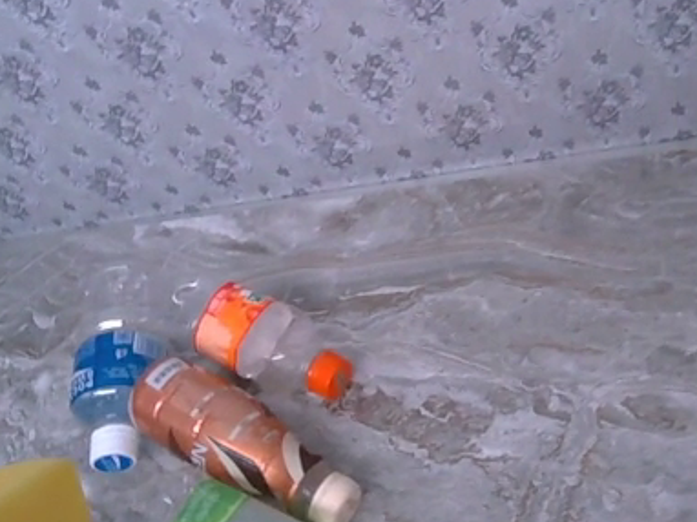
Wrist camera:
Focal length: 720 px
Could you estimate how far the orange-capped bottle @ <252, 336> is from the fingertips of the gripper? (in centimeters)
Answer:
42.4 cm.
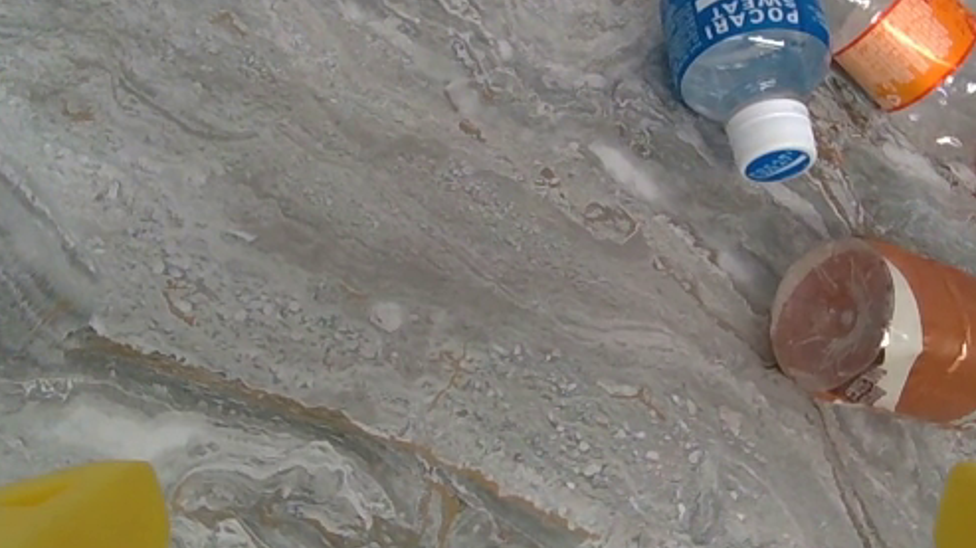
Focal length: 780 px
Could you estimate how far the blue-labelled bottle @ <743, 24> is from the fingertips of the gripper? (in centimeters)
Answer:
23.8 cm.
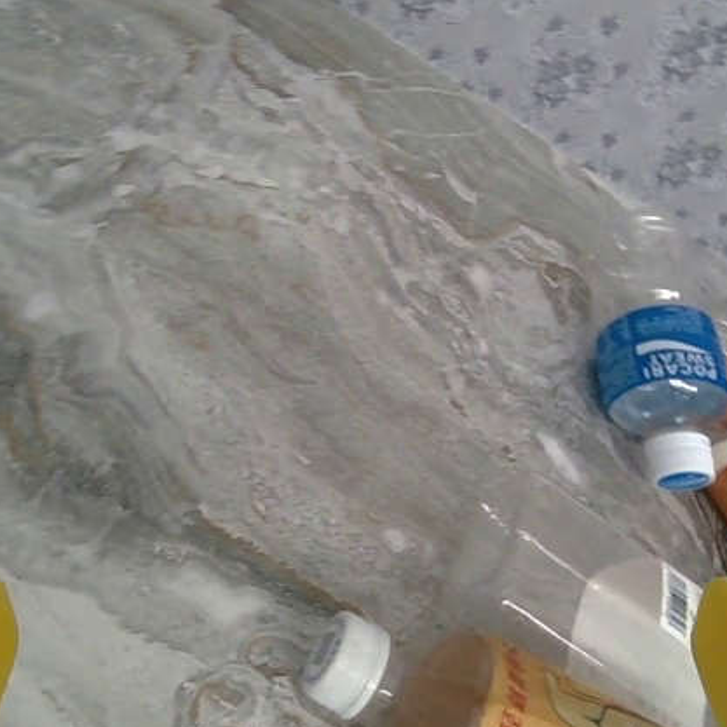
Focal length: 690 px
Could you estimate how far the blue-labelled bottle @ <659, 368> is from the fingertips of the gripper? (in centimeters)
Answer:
30.1 cm.
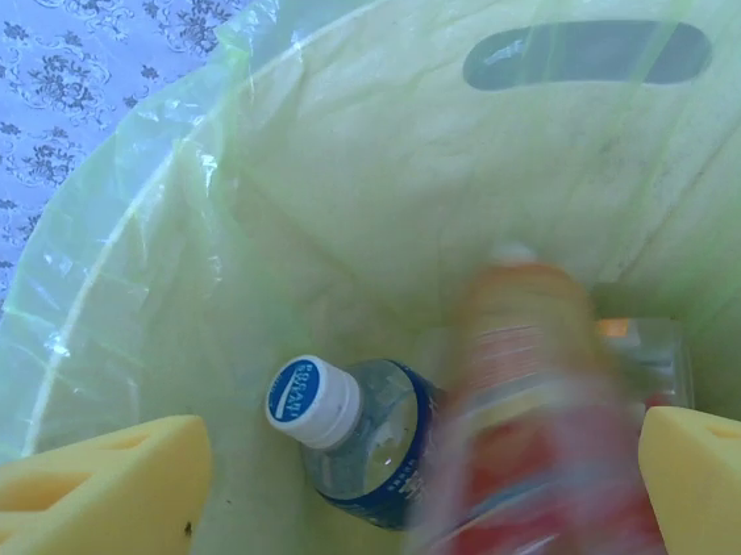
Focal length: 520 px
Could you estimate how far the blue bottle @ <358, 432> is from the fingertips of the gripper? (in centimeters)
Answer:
11.7 cm.
